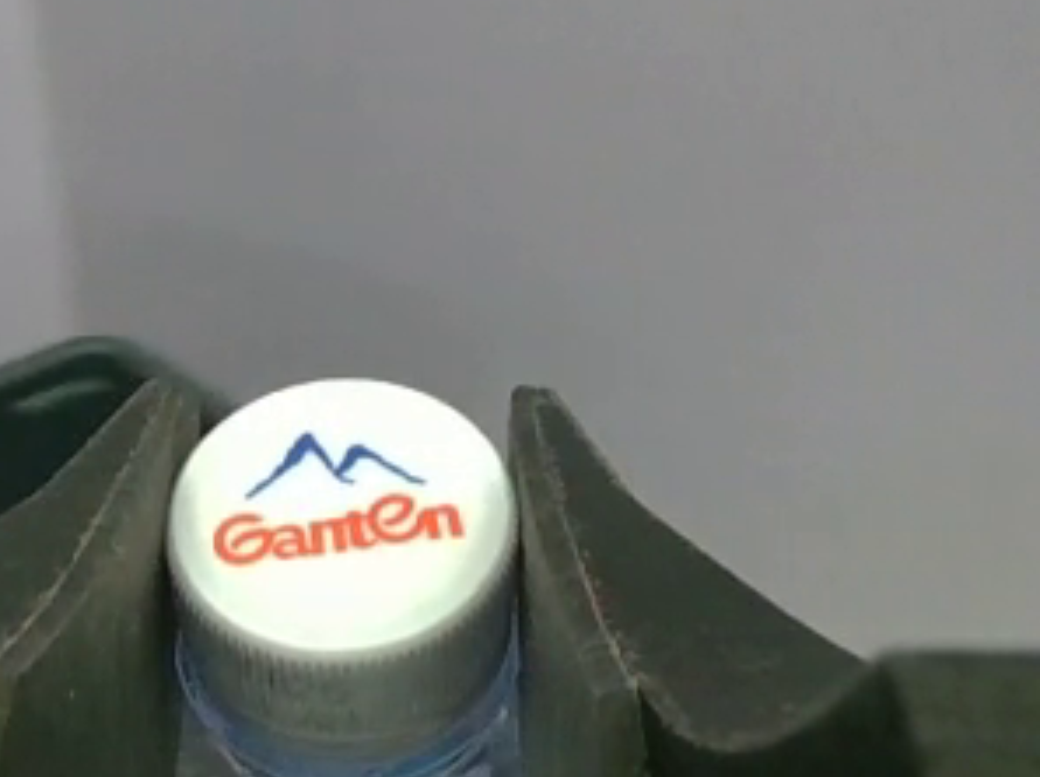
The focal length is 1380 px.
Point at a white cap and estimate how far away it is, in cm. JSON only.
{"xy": [344, 530], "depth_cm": 12.3}
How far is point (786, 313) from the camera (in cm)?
54.8
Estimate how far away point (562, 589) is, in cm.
9.1
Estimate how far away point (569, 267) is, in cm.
57.9
